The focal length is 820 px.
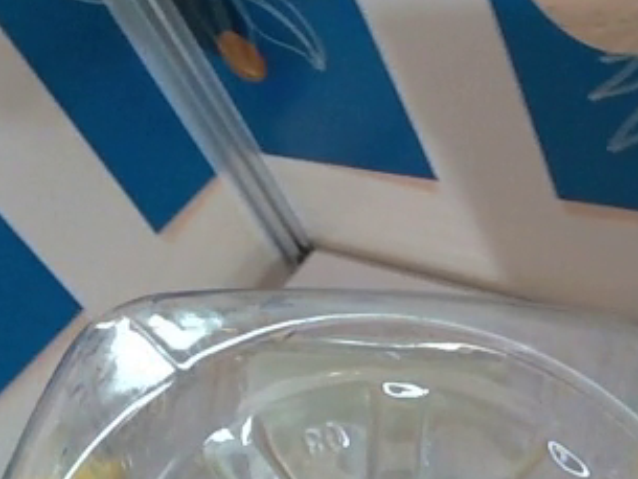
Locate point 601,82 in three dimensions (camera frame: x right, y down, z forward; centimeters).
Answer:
(19.1, -10.6, 54.3)

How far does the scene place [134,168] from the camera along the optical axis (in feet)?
2.812

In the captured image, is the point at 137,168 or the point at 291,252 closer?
the point at 137,168

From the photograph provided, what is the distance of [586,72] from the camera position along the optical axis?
54.5cm

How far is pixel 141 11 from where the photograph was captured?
2.656 ft

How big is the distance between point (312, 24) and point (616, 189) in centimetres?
28.6

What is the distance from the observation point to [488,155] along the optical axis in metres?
0.677

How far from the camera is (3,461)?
81.7 cm

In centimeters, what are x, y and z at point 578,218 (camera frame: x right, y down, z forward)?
(21.2, -1.7, 66.0)

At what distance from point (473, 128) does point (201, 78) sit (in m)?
0.328

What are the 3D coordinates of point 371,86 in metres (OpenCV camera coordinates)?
(0.046, -0.133, 0.708)

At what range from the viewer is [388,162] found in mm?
775

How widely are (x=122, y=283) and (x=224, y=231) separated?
13.8 centimetres

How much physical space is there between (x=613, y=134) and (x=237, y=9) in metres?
0.362

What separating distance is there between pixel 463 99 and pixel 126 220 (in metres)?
0.392

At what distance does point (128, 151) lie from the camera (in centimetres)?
85.0

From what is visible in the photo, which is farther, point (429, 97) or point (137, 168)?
point (137, 168)

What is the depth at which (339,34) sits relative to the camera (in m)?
0.685

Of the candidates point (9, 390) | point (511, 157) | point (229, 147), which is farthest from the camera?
point (229, 147)

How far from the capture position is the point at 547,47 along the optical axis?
55.2 cm

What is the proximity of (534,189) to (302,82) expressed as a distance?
244 millimetres

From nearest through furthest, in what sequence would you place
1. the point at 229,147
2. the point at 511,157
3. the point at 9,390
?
the point at 511,157 < the point at 9,390 < the point at 229,147

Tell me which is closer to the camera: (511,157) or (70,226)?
(511,157)
